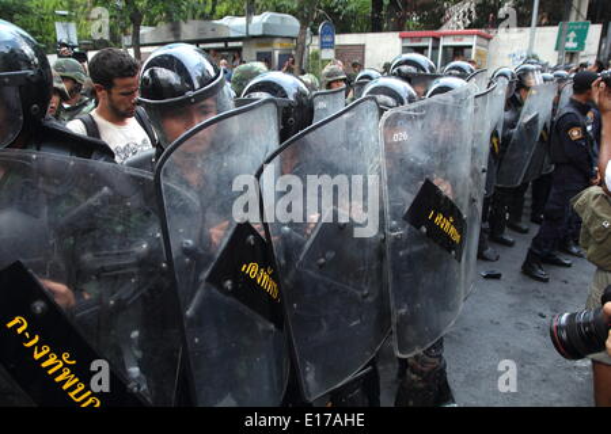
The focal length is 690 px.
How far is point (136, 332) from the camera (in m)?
1.847
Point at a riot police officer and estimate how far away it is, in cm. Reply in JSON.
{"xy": [431, 360], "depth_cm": 267.3}
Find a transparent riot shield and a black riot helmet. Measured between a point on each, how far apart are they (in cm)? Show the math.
Transparent riot shield: pixel (226, 257), depth ≈ 186.7 cm
Black riot helmet: pixel (181, 90), depth ≈ 229.8 cm
Gap across the image ≈ 56.9 cm
Depth gap = 229.8 − 186.7 = 43.1 cm
Straight-line distance = √(gap across the image² + depth gap²) = √(56.9² + 43.1²) = 71.4 cm
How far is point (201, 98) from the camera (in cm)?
229.8
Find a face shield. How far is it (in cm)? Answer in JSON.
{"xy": [185, 106], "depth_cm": 227.1}
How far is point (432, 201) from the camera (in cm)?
239.7
